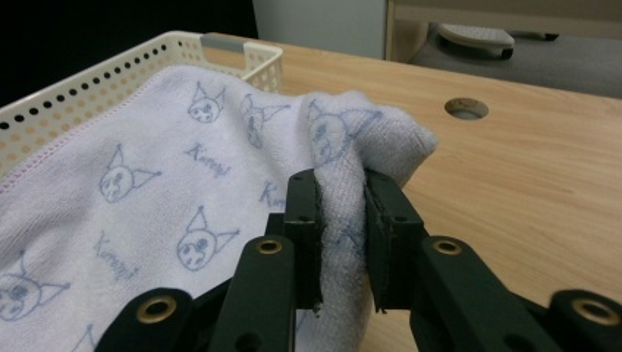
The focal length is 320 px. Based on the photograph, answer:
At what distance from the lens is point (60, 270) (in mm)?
118

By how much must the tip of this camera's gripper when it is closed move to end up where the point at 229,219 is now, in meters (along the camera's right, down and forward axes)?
(-0.038, 0.009, 0.001)

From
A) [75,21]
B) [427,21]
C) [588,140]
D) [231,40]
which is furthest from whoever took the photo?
[427,21]

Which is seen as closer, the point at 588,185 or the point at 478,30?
the point at 588,185

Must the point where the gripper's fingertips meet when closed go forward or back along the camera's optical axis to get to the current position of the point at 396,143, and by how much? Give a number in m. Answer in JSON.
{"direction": "back", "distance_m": 0.018}

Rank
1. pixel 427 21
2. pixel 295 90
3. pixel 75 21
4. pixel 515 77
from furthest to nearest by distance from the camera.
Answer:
pixel 515 77 > pixel 427 21 > pixel 75 21 > pixel 295 90

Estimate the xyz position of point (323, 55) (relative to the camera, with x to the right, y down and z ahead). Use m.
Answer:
(0.022, -0.203, 0.537)

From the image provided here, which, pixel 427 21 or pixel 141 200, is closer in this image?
pixel 141 200

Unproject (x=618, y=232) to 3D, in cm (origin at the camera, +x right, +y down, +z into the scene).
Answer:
(23.7, 4.4, 24.5)

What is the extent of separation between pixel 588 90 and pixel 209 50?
1629 millimetres

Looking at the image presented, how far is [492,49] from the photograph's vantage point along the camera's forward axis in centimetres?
161.0

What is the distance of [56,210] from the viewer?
0.124 meters

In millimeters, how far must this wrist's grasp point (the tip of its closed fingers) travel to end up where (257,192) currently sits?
30

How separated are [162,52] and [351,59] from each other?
283mm

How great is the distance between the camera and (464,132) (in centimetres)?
35.0

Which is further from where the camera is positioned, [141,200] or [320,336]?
[141,200]

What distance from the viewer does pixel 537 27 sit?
1.125 metres

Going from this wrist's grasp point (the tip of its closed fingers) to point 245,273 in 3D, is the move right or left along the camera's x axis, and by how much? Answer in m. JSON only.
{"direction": "left", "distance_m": 0.021}

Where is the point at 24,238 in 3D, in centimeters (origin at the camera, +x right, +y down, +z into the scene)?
(-10.9, 2.4, 12.0)

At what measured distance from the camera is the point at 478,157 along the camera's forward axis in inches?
12.60

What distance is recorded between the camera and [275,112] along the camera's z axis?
0.144 meters

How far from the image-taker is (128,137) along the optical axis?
0.148 metres

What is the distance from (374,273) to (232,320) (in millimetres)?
43

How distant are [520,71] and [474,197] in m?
1.605

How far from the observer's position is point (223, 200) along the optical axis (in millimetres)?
121

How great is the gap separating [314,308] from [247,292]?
0.030 m
